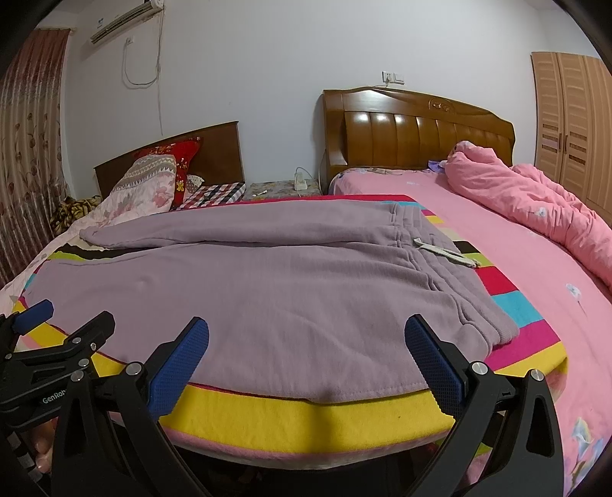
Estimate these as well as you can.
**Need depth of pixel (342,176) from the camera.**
4.4 feet

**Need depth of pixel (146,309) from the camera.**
0.8 feet

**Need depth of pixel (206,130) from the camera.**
4.7 feet

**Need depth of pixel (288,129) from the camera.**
5.0 feet

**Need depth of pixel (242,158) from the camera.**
5.2 feet

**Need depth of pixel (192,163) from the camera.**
5.1 feet

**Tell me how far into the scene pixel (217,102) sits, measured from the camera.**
4.5 feet

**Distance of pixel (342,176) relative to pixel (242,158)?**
2.5 feet

